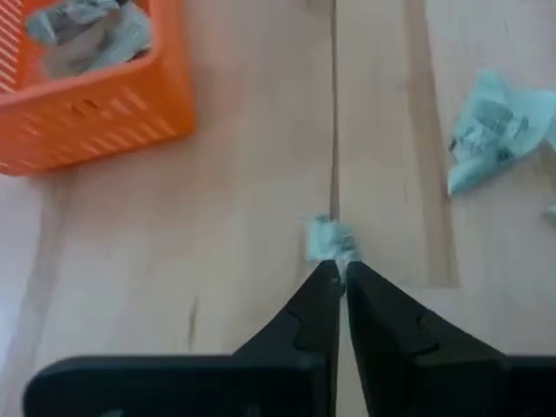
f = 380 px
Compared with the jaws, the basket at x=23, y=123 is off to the left.
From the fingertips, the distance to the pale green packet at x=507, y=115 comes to 9.7 centimeters.
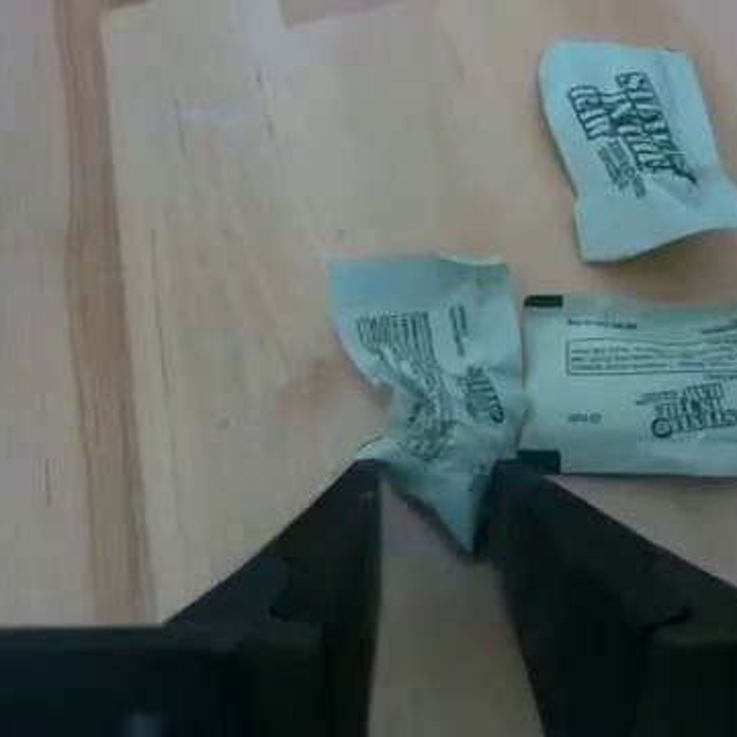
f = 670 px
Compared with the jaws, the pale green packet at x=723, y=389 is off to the right.
